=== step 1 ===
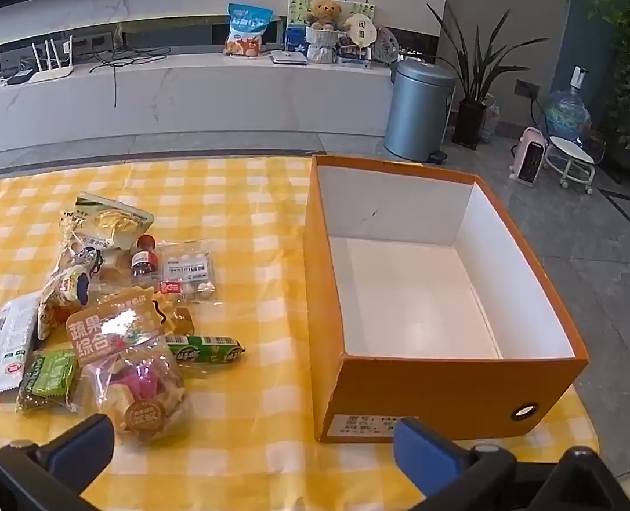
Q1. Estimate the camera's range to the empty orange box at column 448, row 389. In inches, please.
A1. 11.8 inches

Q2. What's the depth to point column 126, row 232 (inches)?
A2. 18.1 inches

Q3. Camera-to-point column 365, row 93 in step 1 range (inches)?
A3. 70.9 inches

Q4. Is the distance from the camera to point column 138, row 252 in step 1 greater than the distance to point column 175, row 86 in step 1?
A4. No

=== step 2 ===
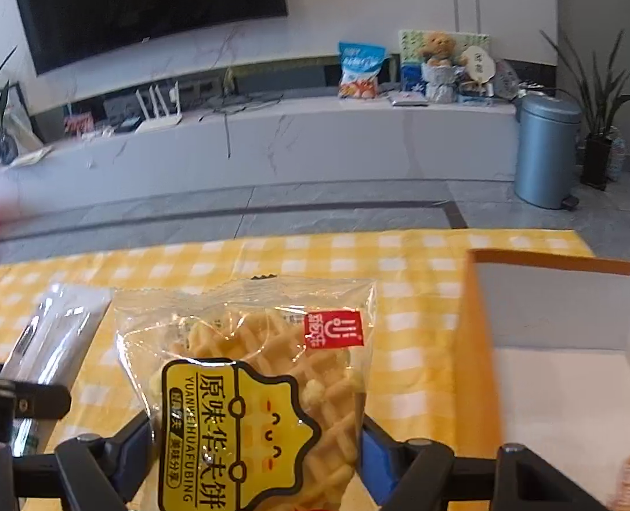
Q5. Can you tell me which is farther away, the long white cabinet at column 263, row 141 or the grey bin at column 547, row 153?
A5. The long white cabinet

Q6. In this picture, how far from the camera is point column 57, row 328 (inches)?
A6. 7.6 inches

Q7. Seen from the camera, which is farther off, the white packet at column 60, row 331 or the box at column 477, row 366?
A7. The box

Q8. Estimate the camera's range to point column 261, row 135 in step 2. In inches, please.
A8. 65.9 inches

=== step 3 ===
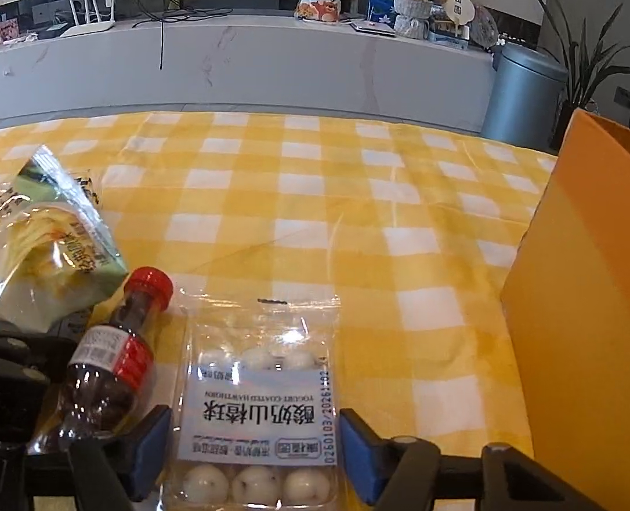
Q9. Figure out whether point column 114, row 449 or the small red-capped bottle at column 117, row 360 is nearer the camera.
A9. Point column 114, row 449

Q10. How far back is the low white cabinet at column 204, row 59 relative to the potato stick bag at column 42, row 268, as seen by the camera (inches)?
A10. 48.0 inches

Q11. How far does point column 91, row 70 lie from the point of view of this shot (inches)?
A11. 52.4 inches

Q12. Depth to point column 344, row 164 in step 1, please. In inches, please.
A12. 19.7 inches

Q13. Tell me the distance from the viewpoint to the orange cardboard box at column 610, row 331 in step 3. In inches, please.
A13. 5.0 inches

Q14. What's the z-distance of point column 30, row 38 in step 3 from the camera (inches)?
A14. 51.6 inches

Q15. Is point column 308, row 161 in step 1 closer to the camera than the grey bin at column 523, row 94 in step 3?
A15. Yes

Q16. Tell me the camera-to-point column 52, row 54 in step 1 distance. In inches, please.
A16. 61.4 inches

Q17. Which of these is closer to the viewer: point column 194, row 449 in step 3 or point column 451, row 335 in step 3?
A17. Point column 194, row 449 in step 3

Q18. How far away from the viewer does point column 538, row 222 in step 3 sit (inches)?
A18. 7.7 inches

